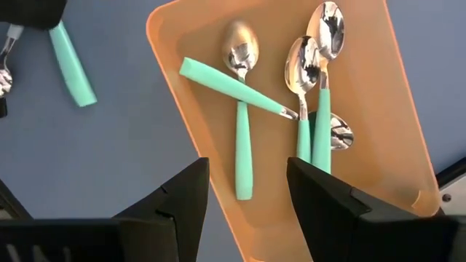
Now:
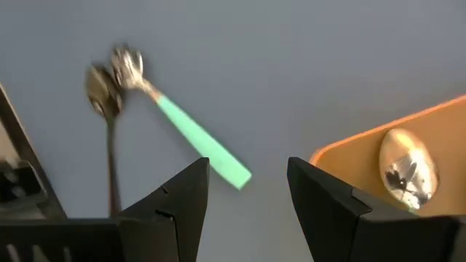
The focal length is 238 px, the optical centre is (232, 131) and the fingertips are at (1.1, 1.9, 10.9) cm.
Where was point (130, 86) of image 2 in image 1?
out of view
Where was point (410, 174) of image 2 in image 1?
[244, 59]
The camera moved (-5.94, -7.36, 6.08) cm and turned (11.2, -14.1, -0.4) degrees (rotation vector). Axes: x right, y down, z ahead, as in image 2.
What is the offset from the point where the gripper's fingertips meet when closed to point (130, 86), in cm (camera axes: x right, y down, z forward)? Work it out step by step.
Same point in image 1: out of view, so can't triangulate
Depth by eye ~ 23.4 cm
Right of the camera = (x - centre x) * depth / focal length = (130 - 232) * 23.4 / 238 = -10.0 cm
Down from the camera = (y - centre y) * depth / focal length = (86 - 131) * 23.4 / 238 = -4.4 cm
Offset = (right, down, depth) - fingertips = (-10.0, -4.4, 23.4) - (1.1, 1.9, 10.9) = (-11.1, -6.3, 12.5) cm
Would closing now pinch that exact spot? no
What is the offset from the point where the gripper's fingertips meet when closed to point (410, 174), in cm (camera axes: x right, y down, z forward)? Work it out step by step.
Same point in image 1: (244, 59)
Lens distortion: small
Corrected for the turn = (244, 59) rotated by (-11.2, 14.1, 0.4) degrees = (304, 106)
Shift in x = 304 - 410 = -106 px
Pixels from centre = 304 - 232 = 72 px
Depth = (focal length * move right - pixels from centre * move ahead) / shift = (238 * (-5.94) - 72 * 6.08) / (-106) = (-1413.72 - 437.76) / (-106) = -1851.48 / (-106) = 17.5 cm
Right of the camera ~ 13.3 cm
Down from the camera ~ 3.2 cm
Offset = (right, down, depth) - fingertips = (13.3, 3.2, 17.5) - (1.1, 1.9, 10.9) = (12.2, 1.3, 6.6) cm
Would closing now pinch that exact spot? no
